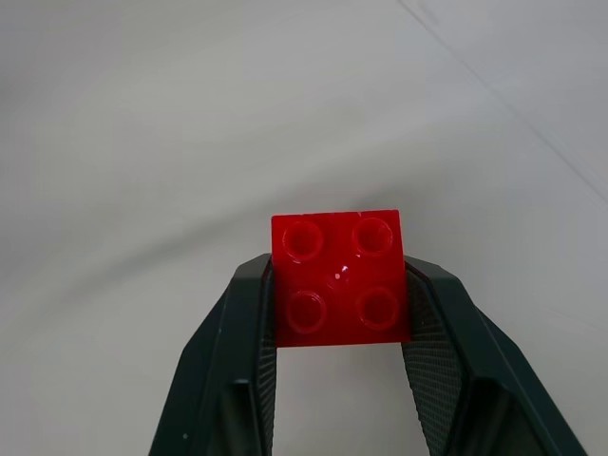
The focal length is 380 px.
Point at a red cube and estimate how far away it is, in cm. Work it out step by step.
Location: (340, 277)
Endpoints: (337, 213), (342, 344)
Size in pixels = sqrt((342 - 337)**2 + (344 - 213)**2) = 131 px
Physical size ~ 2.9 cm
Depth = focal length * physical size / size in pixels = 380 * 2.9 / 131 = 8.4 cm
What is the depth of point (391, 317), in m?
0.080
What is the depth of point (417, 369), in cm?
7.7
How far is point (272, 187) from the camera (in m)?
0.154
